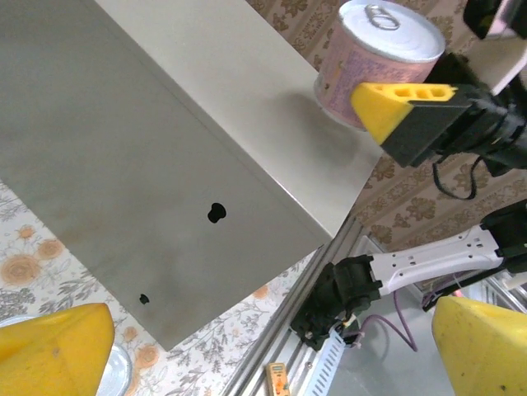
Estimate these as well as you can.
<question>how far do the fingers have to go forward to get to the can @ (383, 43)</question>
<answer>I'd say 6.1 inches.</answer>
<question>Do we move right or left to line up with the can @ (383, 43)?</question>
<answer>I'm going with right.</answer>
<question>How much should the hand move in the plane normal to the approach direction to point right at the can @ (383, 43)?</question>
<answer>It's 2.8 inches to the right and 2.8 inches up.</answer>
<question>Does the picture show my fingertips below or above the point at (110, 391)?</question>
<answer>In the picture, the fingertips are above the point at (110, 391).</answer>
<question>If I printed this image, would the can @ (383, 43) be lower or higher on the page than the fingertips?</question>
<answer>In the image, the can @ (383, 43) appears higher than the fingertips.</answer>
